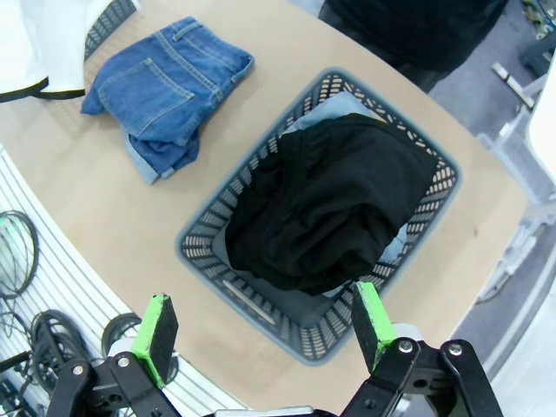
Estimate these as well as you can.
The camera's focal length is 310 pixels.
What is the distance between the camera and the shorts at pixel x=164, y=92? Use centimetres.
45.8 cm
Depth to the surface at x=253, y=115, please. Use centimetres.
48.6 cm
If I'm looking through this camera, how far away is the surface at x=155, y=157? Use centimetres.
45.9 cm
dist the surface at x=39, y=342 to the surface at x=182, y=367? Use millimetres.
377 mm
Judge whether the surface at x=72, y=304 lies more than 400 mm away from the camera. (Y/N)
Y
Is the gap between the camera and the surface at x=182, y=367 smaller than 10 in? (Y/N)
N
